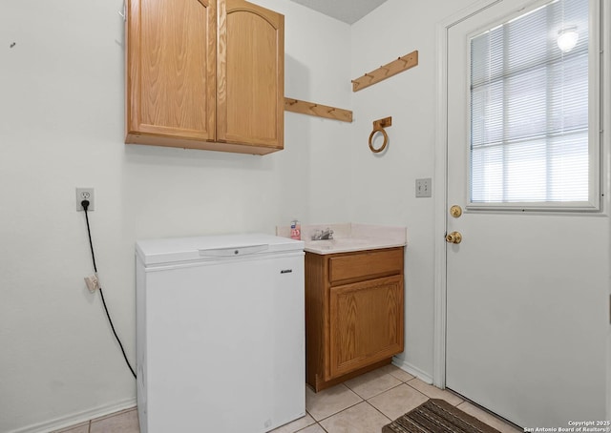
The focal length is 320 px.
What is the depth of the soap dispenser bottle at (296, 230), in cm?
229.4
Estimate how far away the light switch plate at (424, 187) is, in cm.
206.4
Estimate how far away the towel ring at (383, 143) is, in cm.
233.5
